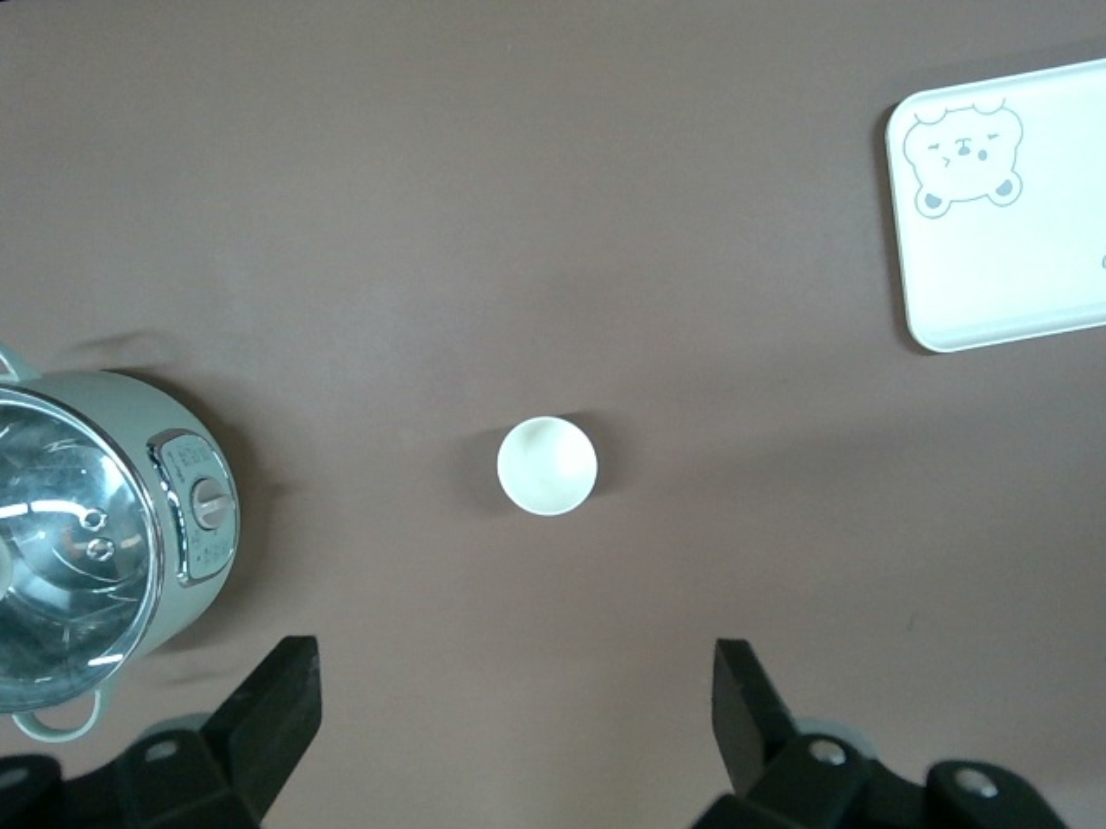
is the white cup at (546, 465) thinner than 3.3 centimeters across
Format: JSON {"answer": false}
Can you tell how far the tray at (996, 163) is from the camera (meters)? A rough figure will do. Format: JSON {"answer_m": 0.57}
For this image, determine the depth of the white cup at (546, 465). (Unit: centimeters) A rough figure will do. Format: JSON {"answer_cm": 59}
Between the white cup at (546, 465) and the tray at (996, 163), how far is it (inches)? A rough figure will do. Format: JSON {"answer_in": 18}
